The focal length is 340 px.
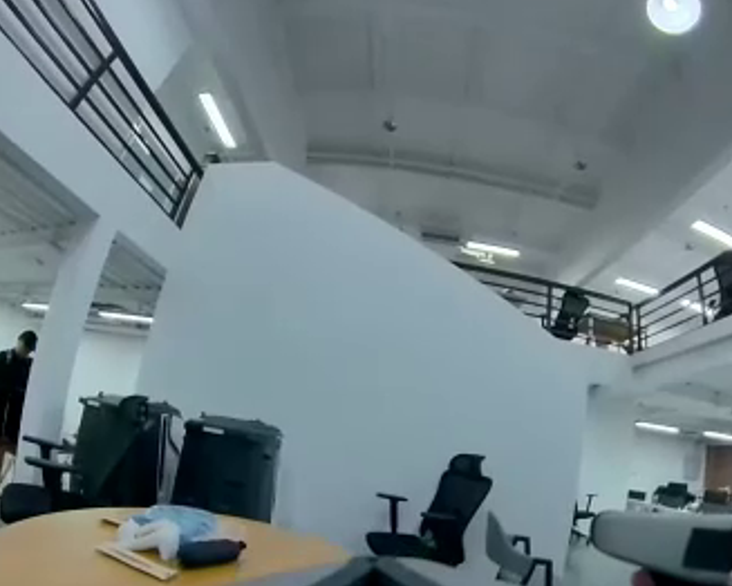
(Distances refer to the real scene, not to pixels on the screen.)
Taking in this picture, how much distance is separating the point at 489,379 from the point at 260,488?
5.997 feet

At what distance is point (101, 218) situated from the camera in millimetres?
2179

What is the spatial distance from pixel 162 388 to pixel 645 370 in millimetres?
5484

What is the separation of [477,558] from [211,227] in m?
3.591

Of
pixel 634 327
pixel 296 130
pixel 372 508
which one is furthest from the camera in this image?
pixel 296 130

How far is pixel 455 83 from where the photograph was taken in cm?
463.2

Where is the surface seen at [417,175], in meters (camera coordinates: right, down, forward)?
(0.906, -2.145, 6.222)

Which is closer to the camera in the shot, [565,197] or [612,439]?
[612,439]

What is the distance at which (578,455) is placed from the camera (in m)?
2.186

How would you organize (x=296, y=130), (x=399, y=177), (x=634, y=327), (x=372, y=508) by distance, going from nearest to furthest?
(x=372, y=508) < (x=634, y=327) < (x=296, y=130) < (x=399, y=177)

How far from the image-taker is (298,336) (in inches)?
102.83

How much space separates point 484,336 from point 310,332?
4.543 ft

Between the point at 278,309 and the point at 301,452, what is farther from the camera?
the point at 278,309

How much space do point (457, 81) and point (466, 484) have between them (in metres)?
5.060

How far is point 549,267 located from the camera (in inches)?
289.35

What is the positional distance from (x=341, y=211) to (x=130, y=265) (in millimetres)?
2138

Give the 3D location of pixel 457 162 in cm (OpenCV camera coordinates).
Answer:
(155.3, -232.2, 589.5)

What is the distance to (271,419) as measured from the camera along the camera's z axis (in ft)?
7.680

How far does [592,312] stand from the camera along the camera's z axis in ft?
14.765

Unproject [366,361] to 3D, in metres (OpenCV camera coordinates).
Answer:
(-0.001, 0.511, 2.521)

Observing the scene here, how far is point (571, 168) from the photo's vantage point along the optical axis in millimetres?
5305

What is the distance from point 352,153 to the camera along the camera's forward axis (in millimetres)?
6142
